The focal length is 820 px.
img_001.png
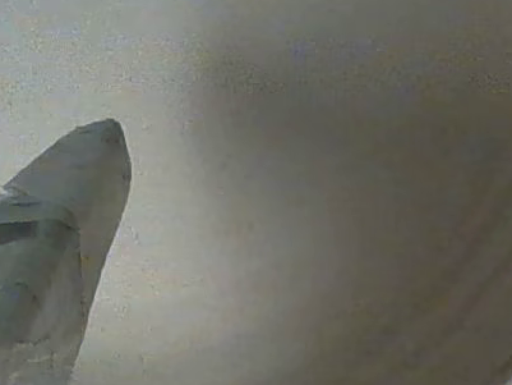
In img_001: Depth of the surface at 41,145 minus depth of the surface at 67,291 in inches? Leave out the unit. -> 2.4
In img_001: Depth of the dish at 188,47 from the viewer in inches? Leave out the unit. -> 6.4
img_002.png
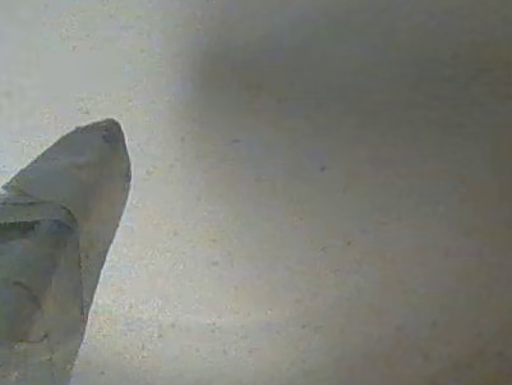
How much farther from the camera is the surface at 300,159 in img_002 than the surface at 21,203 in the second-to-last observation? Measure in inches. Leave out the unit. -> 1.4
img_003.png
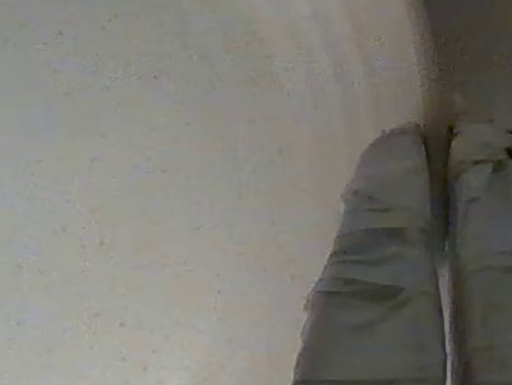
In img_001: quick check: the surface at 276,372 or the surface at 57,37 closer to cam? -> surface at 276,372
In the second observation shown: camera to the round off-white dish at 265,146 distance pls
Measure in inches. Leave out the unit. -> 5.9
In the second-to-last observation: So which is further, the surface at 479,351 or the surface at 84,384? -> surface at 84,384
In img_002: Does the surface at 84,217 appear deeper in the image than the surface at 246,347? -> no
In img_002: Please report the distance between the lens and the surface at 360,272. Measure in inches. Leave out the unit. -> 5.6
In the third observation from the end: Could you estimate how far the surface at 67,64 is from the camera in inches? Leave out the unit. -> 6.6
